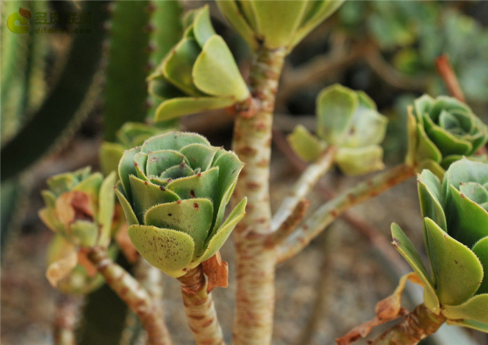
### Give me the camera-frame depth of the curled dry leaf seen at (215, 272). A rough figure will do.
about 32 cm

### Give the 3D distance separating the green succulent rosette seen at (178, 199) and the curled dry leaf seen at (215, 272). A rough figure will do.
about 5 cm

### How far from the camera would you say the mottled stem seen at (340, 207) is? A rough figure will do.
about 42 cm

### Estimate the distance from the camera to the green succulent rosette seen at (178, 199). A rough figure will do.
about 30 cm

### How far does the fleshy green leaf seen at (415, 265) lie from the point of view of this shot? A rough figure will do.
about 32 cm

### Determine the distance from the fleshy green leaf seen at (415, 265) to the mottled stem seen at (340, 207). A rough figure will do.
about 11 cm

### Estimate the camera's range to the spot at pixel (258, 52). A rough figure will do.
about 41 cm

